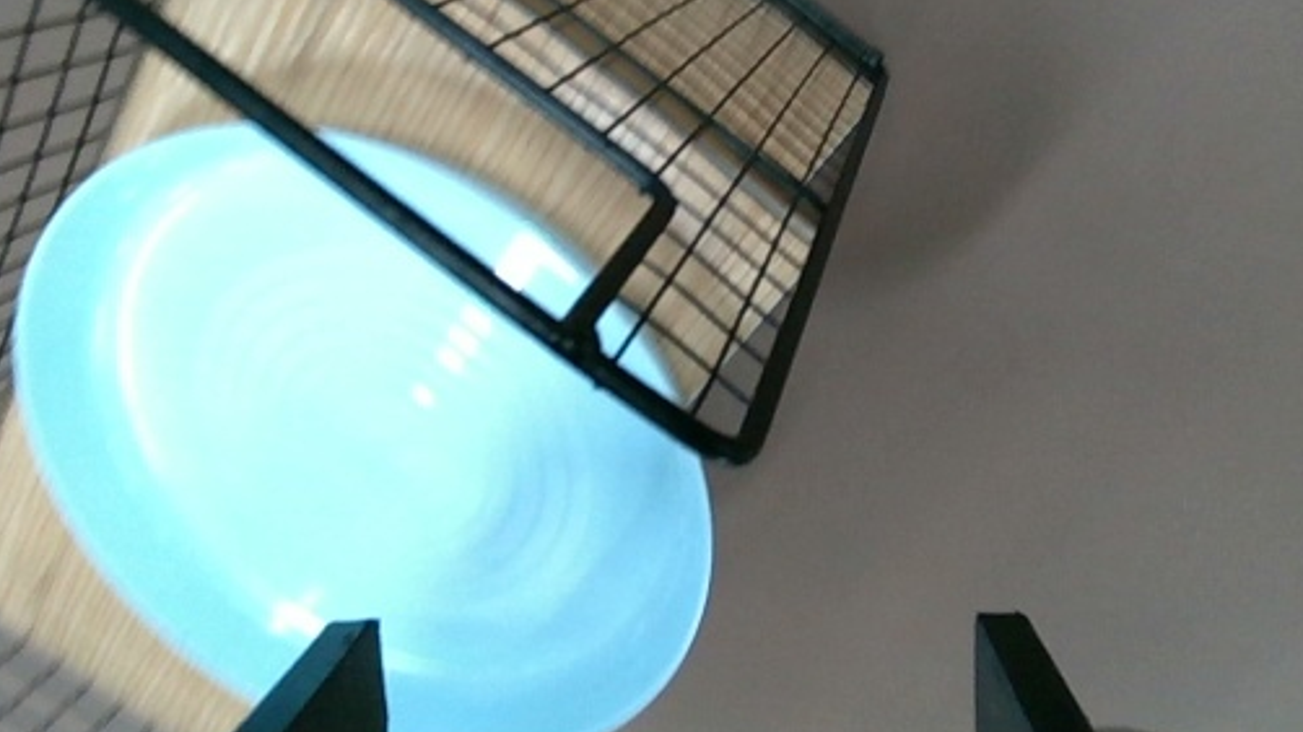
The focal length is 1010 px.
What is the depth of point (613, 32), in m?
0.225
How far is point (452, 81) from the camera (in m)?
0.217
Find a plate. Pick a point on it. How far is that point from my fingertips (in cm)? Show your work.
Where the fingertips would meet: at (680, 634), depth ~ 16.4 cm
Plate: at (292, 434), depth ~ 26.2 cm
Ahead = object depth - fingertip depth = 26.2 - 16.4 = 9.8 cm
Right of the fingertips ~ -10.8 cm
Down from the fingertips ~ -1.6 cm
Distance = sqrt(ahead**2 + right**2 + down**2) = sqrt(9.8**2 + (-10.8)**2 + (-1.6)**2) = 14.7 cm
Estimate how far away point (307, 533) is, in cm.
27.3
